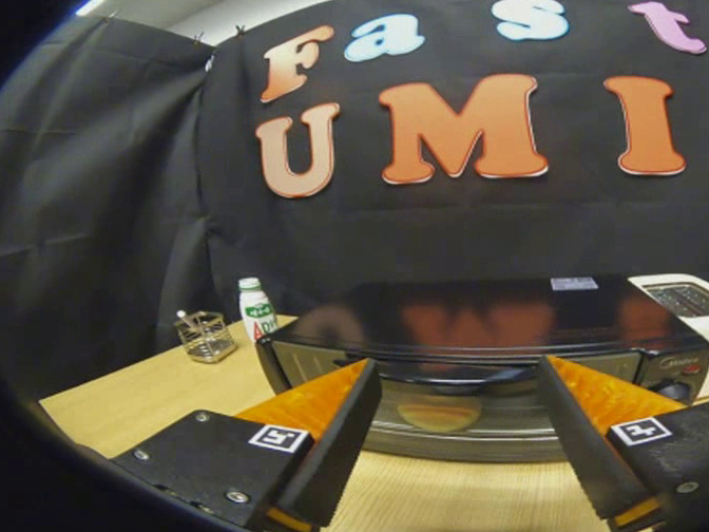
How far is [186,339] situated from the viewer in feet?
2.251

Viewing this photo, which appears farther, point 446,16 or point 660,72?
point 446,16

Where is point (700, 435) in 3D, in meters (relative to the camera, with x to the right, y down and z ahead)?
(0.081, 0.055, 0.043)

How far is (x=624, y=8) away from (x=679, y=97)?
0.353m

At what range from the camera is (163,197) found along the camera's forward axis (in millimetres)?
1151

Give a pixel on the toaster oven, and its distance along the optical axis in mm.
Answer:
(489, 346), 228 mm

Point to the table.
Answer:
[446,506]

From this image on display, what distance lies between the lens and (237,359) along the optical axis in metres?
0.702

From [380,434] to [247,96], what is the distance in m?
1.242

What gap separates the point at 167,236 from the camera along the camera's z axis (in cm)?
119.2

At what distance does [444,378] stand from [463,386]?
0.014 m

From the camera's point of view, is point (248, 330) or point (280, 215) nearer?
point (248, 330)

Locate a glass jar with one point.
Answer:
(206, 337)

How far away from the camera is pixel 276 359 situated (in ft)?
0.935

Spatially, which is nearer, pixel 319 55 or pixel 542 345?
pixel 542 345

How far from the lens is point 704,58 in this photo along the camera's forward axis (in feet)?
1.232

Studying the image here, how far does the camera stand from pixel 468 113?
745 millimetres

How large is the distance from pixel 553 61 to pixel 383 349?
86.7 cm

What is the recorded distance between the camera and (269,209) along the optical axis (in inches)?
44.88

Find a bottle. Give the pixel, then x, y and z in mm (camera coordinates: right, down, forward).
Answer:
(256, 310), at (-188, 96, 633)

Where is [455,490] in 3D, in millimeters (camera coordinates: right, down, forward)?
(70, 237, 243)
